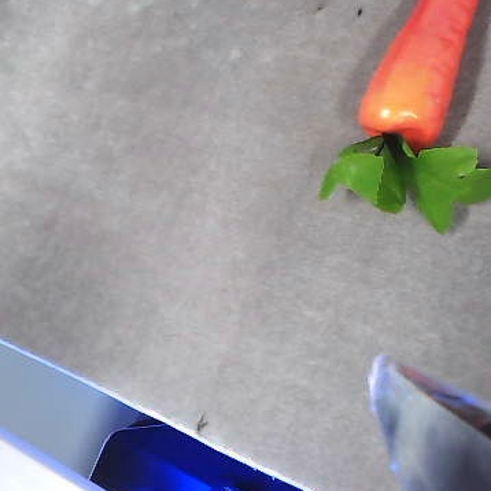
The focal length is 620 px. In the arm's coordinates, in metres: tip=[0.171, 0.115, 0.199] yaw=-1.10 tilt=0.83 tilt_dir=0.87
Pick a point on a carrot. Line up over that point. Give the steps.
Carrot: pixel (405, 104)
Going straight down, the gripper lands at: (318, 445)
Gap right in the picture ~ 0.061 m
Gap up in the picture ~ 0.151 m
Picture right, in the arm's axes = (cos(yaw), sin(yaw)) = (cos(-1.10), sin(-1.10)) = (0.454, -0.891)
Picture up, in the arm's axes = (-sin(yaw), cos(yaw)) = (0.891, 0.454)
Move = gap right * picture right + gap up * picture up = 0.061 * (0.454, -0.891) + 0.151 * (0.891, 0.454) = (0.162, 0.014) m
Goal = tip + move = (0.171, 0.115) + (0.162, 0.014) = (0.333, 0.129) m
Length of the move = sqrt(0.162**2 + 0.014**2) = 0.163 m
Already lined up (within 0.02 m)? 0.163 >= 0.02, so no
